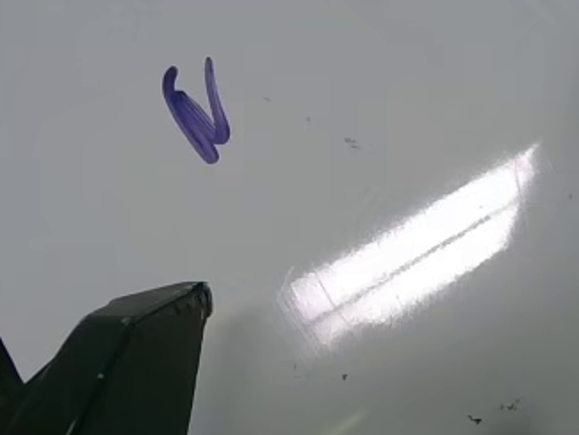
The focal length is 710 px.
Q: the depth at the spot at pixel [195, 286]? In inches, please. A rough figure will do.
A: 4 inches
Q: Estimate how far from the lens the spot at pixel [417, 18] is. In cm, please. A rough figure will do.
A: 17 centimeters
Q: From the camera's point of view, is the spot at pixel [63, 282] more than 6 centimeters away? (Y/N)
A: Y
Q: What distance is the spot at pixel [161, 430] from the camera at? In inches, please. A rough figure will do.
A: 3 inches
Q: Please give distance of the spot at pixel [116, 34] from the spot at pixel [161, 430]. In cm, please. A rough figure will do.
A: 9 centimeters
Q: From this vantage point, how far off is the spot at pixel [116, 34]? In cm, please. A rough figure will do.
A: 15 centimeters
